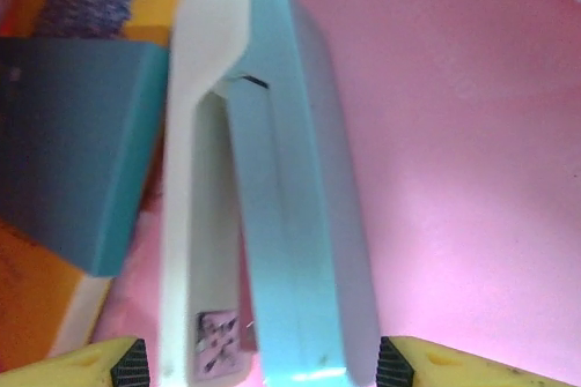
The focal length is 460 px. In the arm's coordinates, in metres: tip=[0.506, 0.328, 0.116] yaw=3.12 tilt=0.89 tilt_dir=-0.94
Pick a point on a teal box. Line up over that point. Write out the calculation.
Teal box: at (58, 159)
Where the gripper would land: (336, 343)
Gap right in the picture ≈ -0.115 m
Gap up in the picture ≈ 0.066 m
Picture right, in the arm's axes = (cos(yaw), sin(yaw)) = (cos(3.12), sin(3.12)) = (-1.000, 0.022)
Picture up, in the arm's axes = (-sin(yaw), cos(yaw)) = (-0.022, -1.000)
Move = gap right × picture right + gap up × picture up = -0.115 × (-1.000, 0.022) + 0.066 × (-0.022, -1.000) = (0.114, -0.069) m
Target = tip + move = (0.506, 0.328) + (0.114, -0.069) = (0.620, 0.259) m
Distance to move = √(0.114² + (-0.069)²) = 0.133 m
Lined up already (within 0.02 m)? 0.133 ≥ 0.02, so no
